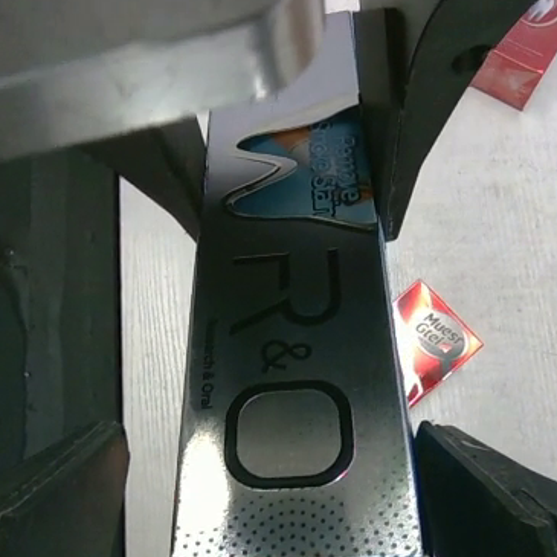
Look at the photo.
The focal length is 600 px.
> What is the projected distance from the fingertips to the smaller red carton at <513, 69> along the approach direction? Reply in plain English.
0.319 m forward.
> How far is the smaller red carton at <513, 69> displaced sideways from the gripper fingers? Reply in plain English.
About 0.164 m right.
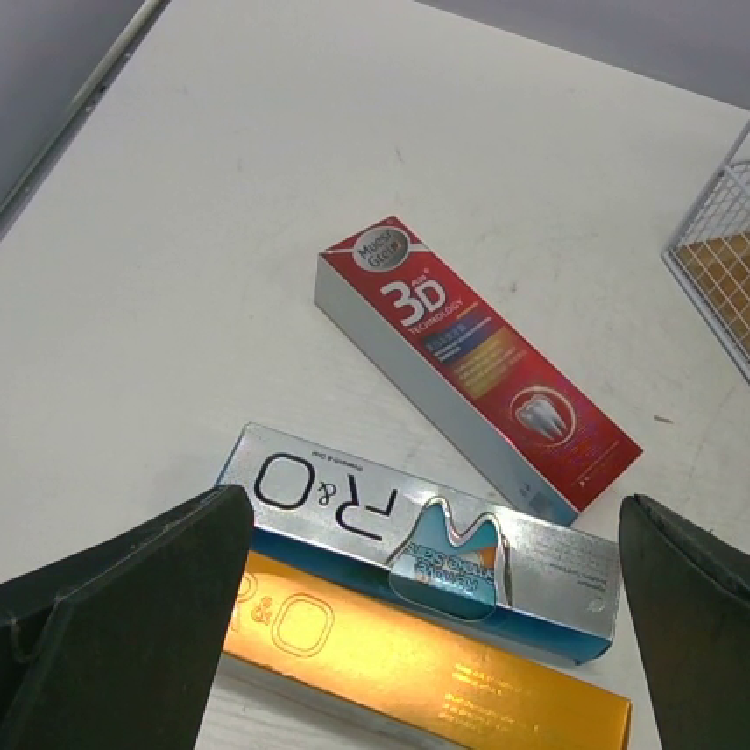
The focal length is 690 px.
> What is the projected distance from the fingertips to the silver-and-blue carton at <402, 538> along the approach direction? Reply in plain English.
0.071 m forward.
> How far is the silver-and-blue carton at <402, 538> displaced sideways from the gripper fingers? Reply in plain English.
About 0.019 m left.
